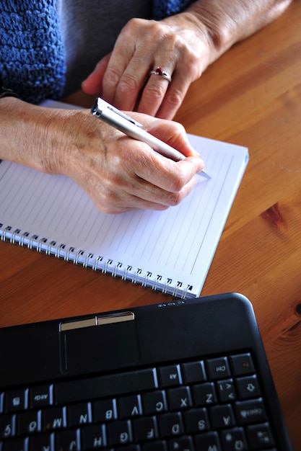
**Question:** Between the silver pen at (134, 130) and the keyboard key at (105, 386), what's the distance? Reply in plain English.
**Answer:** The silver pen at (134, 130) and the keyboard key at (105, 386) are 231 mm apart.

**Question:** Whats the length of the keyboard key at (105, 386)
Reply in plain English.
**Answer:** The true length of the keyboard key at (105, 386), not its pixel size, is 84 mm.

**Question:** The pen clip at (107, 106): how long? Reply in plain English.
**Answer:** The physical length of the pen clip at (107, 106) comes to roughly 45 mm.

